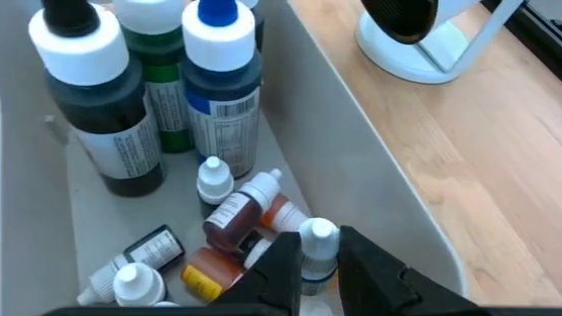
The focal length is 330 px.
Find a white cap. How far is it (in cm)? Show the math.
Position in the image: (139, 286)
Endpoints: (113, 284), (164, 284)
Size in pixels = 164 − 113 = 51 px
True size ≈ 1.8 cm
Depth = focal length × true size ÷ size in pixels = 330 × 1.8 ÷ 51 = 11.6 cm
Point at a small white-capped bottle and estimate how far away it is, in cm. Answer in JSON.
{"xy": [319, 231], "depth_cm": 9.9}
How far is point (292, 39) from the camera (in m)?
0.17
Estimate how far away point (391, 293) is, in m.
0.07
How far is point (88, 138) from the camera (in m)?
0.14
